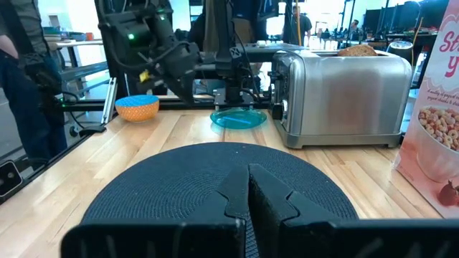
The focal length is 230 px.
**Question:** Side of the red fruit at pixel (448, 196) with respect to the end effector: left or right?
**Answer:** It's right for the red fruit at pixel (448, 196).

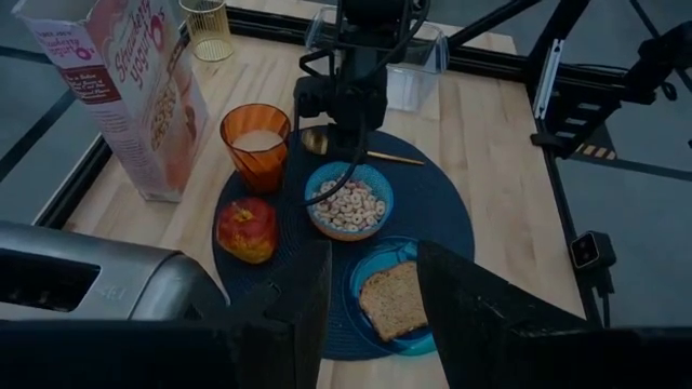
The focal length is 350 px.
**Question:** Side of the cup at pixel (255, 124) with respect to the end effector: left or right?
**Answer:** It's left for the cup at pixel (255, 124).

